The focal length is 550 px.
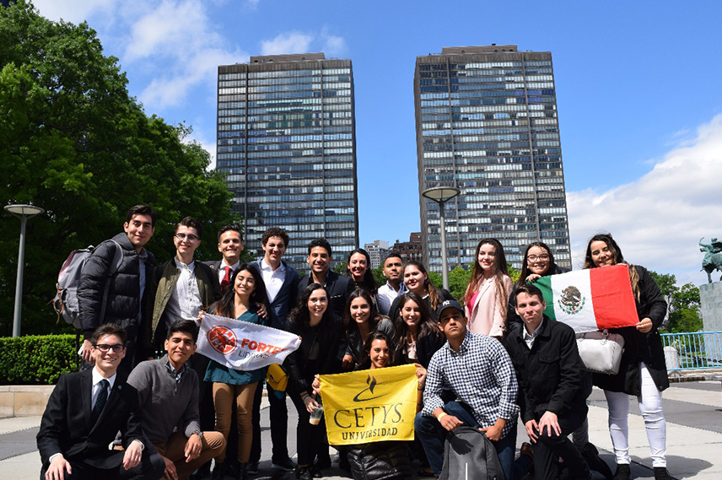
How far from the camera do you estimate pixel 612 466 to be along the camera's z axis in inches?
198

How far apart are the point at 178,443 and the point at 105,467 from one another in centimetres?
68

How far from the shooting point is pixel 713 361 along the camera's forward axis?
53.6ft

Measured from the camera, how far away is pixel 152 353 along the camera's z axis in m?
5.10

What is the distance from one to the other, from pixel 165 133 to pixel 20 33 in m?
8.81

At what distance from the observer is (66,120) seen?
61.8 feet

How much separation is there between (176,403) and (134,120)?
69.2ft

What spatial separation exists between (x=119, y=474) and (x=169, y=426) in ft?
1.97

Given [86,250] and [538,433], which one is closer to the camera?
[538,433]

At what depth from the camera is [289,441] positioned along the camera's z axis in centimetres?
731

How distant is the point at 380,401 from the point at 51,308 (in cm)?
1666

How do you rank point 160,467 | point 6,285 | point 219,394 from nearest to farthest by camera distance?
1. point 160,467
2. point 219,394
3. point 6,285

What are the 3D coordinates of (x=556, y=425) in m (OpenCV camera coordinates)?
(1.46, 1.39, 4.11)

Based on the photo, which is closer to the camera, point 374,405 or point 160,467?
point 160,467

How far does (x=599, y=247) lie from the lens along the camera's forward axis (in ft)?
16.3

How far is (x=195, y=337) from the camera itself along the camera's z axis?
15.6ft

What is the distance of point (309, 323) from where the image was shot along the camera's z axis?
521 centimetres

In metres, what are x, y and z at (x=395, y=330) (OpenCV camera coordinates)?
(0.32, 0.85, 5.21)

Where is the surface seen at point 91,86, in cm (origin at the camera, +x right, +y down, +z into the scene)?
(-932, -530, 1916)

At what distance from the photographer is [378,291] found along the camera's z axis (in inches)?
243

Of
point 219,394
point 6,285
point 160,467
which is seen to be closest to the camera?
point 160,467

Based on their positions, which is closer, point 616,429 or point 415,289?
point 616,429

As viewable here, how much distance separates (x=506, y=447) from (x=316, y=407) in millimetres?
1670
